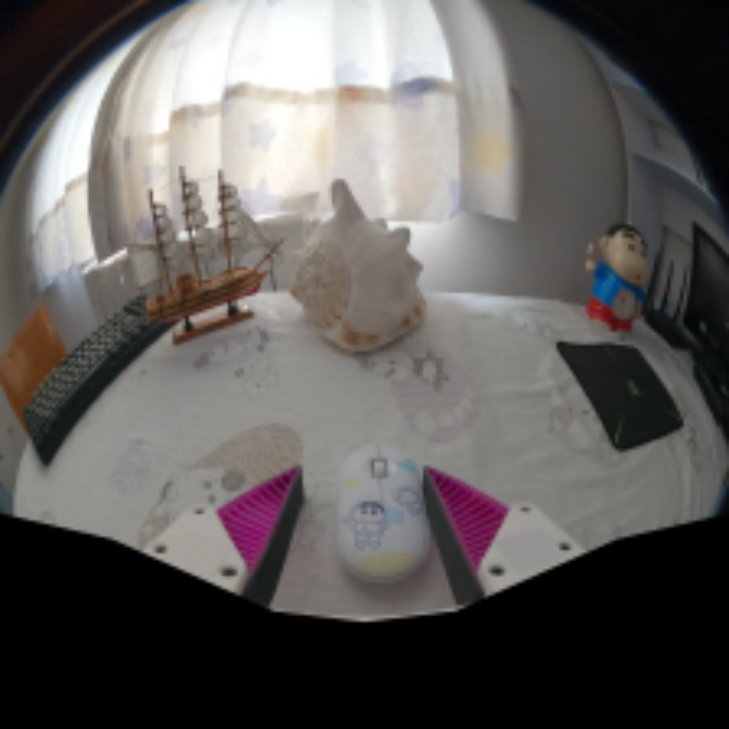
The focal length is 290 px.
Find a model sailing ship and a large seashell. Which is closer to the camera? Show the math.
Model sailing ship: at (222, 278), depth ≈ 35.0 cm
Large seashell: at (356, 278), depth ≈ 30.7 cm
Comparison: 30.7 < 35.0
Answer: large seashell
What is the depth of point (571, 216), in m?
0.540
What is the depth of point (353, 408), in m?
0.264
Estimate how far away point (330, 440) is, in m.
0.233
